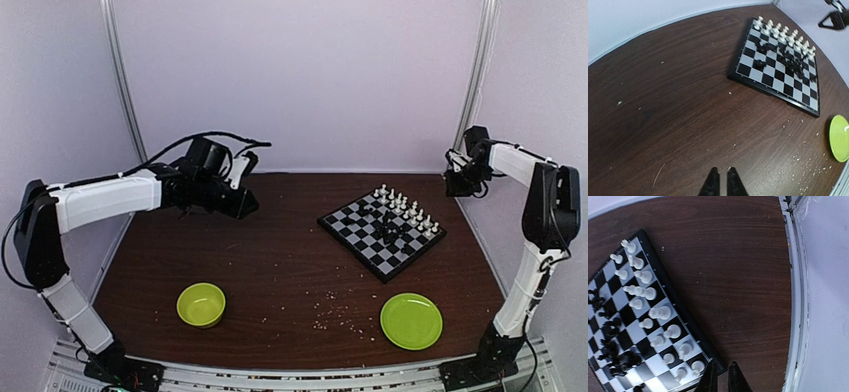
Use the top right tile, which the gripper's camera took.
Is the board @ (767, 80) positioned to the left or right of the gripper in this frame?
Right.

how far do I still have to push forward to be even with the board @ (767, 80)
Approximately 250 millimeters.

